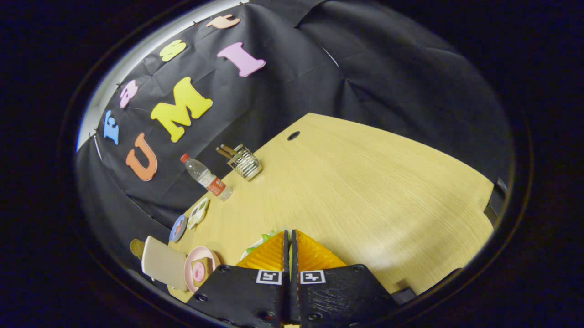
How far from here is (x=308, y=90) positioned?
30.03 inches

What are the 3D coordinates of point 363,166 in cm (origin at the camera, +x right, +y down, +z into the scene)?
(12.4, 0.0, 25.2)

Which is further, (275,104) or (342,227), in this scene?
(275,104)

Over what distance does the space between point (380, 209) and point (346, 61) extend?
2.664ft

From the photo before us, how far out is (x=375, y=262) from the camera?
0.114 meters

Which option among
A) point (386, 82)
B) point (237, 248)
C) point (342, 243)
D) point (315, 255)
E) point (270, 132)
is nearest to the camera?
point (315, 255)

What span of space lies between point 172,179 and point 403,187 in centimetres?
111.9

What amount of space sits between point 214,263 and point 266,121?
797 mm

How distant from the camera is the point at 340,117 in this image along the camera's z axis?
871 millimetres

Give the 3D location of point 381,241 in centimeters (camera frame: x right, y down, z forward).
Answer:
(10.4, 10.6, 13.3)

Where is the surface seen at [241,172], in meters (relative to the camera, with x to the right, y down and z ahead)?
(-0.184, 0.025, 0.472)

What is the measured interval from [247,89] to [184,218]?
86.7 centimetres

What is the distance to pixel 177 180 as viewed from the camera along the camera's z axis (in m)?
0.724

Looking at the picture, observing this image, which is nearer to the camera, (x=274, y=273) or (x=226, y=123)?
(x=274, y=273)

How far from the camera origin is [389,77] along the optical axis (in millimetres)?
421

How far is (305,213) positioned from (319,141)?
0.260m

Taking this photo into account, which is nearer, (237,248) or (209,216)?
(237,248)

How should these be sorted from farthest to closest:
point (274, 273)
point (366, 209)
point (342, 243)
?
point (366, 209) > point (342, 243) > point (274, 273)

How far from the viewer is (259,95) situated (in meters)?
0.715

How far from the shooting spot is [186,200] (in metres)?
0.784

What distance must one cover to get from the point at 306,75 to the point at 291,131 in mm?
440

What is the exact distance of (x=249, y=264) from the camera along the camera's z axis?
0.247 feet

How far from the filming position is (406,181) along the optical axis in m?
0.172
